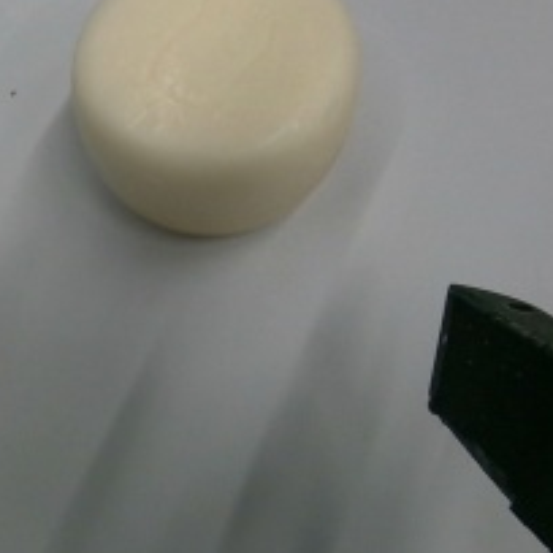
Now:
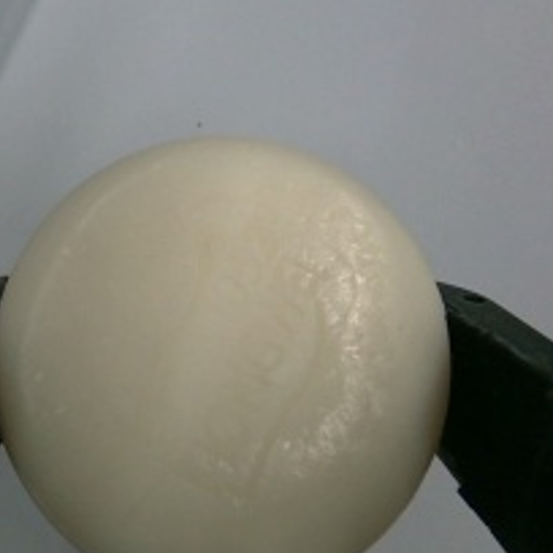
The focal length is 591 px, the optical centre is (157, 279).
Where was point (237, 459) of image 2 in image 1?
out of view
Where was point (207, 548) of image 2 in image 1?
out of view
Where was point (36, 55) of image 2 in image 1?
out of view
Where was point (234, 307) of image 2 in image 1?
out of view
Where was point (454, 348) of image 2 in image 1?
on the gripper
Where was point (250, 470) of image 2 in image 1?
out of view
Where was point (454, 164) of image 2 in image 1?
out of view
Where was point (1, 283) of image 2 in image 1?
on the gripper
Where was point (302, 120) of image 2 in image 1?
out of view
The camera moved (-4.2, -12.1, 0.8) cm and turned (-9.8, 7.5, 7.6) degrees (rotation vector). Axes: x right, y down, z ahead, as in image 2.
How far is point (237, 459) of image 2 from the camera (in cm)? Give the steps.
Match in image 1: out of view, so can't triangulate
Depth by eye: about 7.2 cm
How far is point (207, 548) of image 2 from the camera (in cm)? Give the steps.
Match in image 1: out of view, so can't triangulate
Depth by eye: about 7.1 cm
